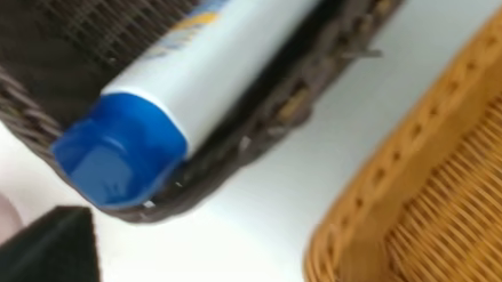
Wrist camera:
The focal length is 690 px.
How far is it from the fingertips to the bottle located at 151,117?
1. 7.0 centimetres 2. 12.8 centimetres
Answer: 2
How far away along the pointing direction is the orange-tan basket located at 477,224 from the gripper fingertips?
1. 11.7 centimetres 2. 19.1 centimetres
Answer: 2
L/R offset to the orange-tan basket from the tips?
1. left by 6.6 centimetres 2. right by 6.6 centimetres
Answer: 2
